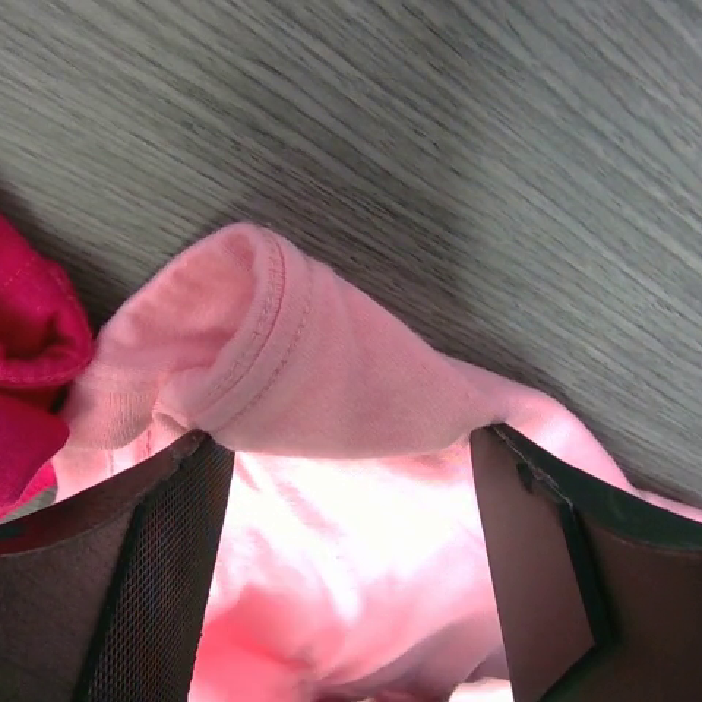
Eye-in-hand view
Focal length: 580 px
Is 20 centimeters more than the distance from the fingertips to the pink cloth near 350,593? yes
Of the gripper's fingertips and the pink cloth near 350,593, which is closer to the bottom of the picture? the pink cloth near 350,593
